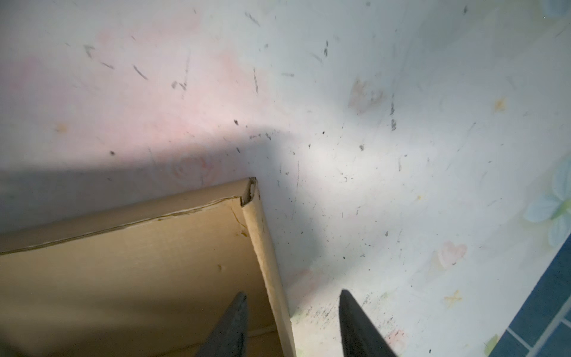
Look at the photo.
How far the fingers are from the cardboard box @ (125, 280)?
=> 17.5 cm.
